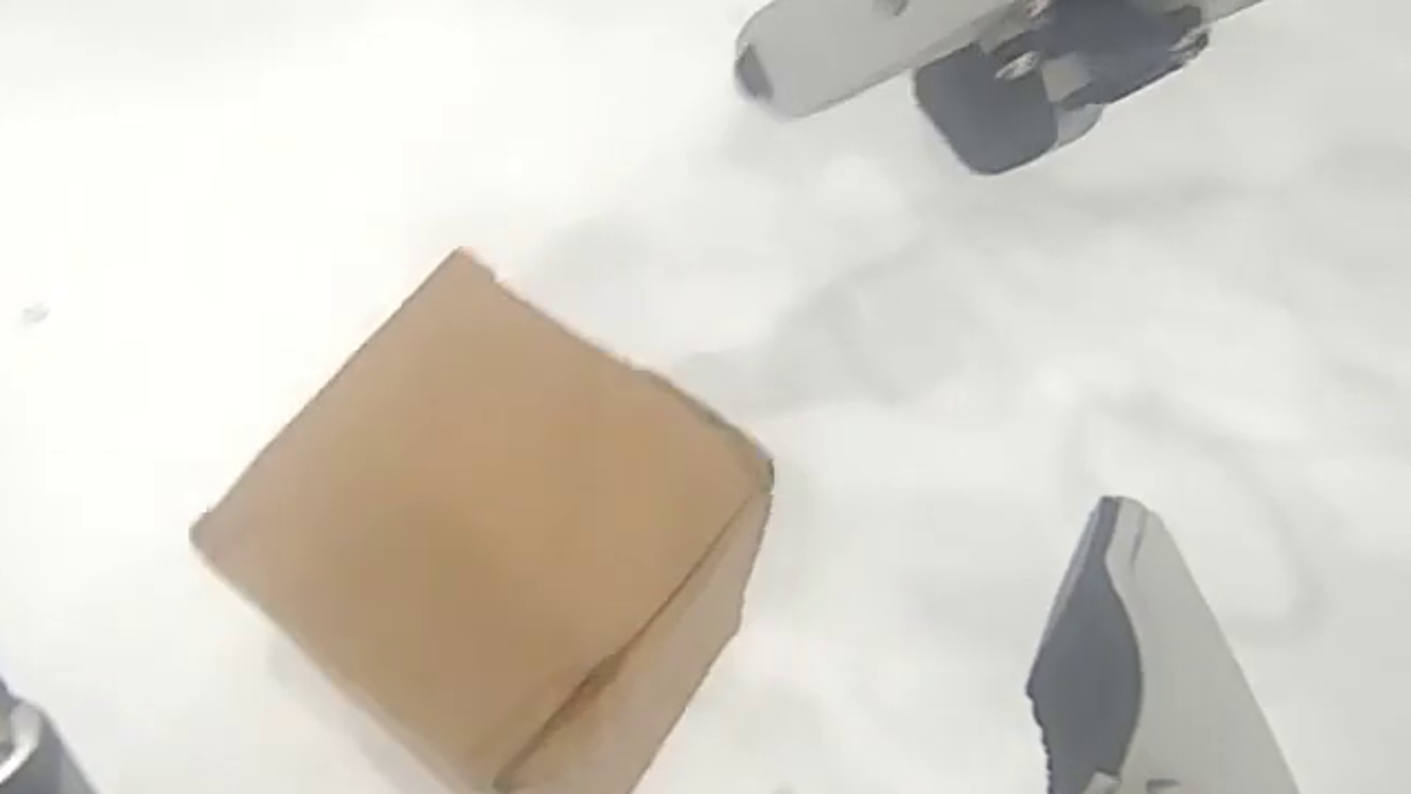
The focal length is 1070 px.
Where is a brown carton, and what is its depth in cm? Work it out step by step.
Pixel: (491, 528)
Opposite edges: (369, 714), (666, 384)
Apparent span = √((666 - 369)² + (714 - 384)²) = 444 px
Real span ≈ 7.9 cm
Distance from the camera = focal length · real span / apparent span = 1070 · 7.9 / 444 = 19.0 cm
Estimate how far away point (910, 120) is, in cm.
34.6
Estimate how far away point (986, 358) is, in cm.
30.3
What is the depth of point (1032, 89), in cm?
27.4
